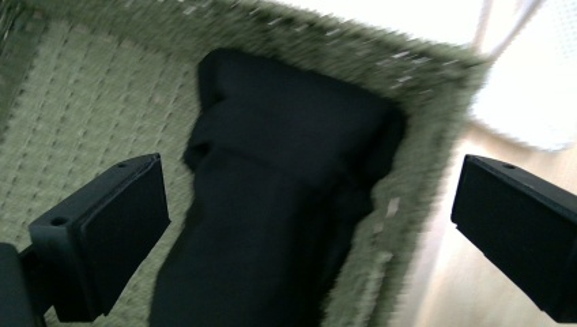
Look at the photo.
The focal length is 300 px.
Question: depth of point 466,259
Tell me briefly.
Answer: Somewhere near 8.8in.

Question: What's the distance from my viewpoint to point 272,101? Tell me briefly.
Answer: Maybe 7.8in.

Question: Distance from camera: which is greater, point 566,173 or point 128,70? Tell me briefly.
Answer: Point 128,70, I'd say.

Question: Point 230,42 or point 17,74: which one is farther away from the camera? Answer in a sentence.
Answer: The farther one is point 17,74.

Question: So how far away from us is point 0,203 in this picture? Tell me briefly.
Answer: Approximately 10.4in.

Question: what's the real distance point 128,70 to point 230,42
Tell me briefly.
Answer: roughly 4.8in

